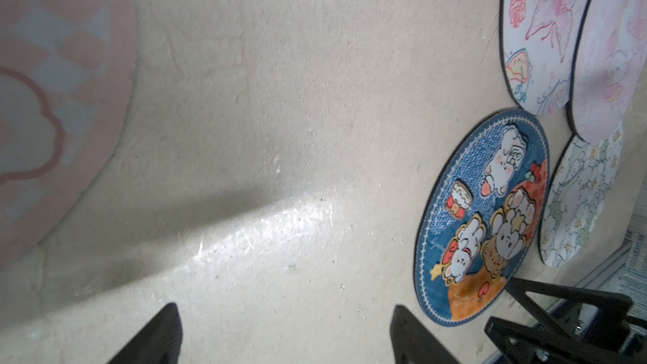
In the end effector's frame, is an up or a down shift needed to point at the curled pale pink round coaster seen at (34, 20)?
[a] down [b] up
[b]
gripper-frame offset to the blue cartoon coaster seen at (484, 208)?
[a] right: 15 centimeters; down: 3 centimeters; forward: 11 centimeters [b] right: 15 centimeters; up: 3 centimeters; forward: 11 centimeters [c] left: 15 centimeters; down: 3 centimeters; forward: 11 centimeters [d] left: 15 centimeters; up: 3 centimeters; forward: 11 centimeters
[a]
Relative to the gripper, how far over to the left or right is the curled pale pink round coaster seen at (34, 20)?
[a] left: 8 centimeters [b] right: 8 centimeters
[a]
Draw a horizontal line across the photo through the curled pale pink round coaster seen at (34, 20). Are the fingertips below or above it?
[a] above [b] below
[b]
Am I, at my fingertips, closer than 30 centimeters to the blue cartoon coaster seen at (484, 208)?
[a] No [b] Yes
[b]
